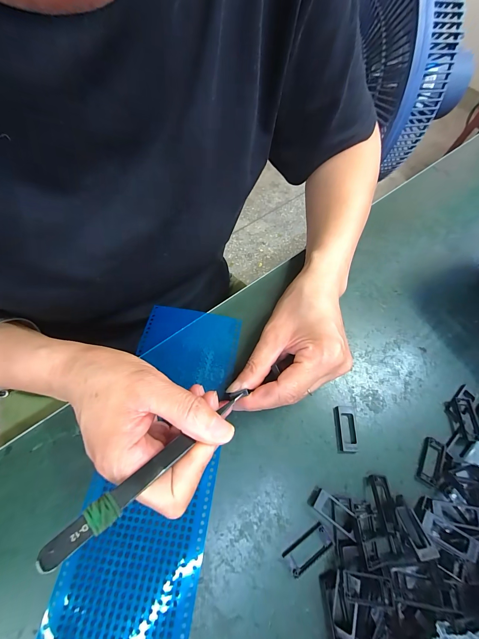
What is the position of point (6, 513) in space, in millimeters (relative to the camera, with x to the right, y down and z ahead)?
(-159, 132, 186)

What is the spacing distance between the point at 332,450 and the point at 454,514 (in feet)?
0.326

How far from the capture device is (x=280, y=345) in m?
0.211

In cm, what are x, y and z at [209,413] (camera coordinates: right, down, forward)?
(-1.8, 5.7, 16.6)

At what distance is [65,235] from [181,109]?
114 mm

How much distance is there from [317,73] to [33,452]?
0.380 m

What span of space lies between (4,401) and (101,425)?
1.157 feet

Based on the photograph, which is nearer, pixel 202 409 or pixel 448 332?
pixel 202 409

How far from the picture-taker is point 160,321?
0.264 m

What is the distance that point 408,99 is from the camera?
0.347 m

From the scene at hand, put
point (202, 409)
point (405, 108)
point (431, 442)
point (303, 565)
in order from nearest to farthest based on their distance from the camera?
1. point (202, 409)
2. point (303, 565)
3. point (431, 442)
4. point (405, 108)

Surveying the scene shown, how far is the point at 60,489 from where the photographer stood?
195 mm

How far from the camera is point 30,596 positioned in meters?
0.170

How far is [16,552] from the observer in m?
0.179

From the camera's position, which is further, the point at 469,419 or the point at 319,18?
the point at 469,419

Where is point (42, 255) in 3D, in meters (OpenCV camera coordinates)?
(-0.131, -0.043, 0.182)

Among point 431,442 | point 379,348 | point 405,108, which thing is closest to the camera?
point 431,442

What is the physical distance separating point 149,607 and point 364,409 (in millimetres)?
209

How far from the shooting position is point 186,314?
268 millimetres

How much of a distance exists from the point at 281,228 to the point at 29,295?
1.288 meters

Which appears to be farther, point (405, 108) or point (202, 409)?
point (405, 108)

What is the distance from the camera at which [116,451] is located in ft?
0.486

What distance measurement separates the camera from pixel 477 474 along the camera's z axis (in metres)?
0.226
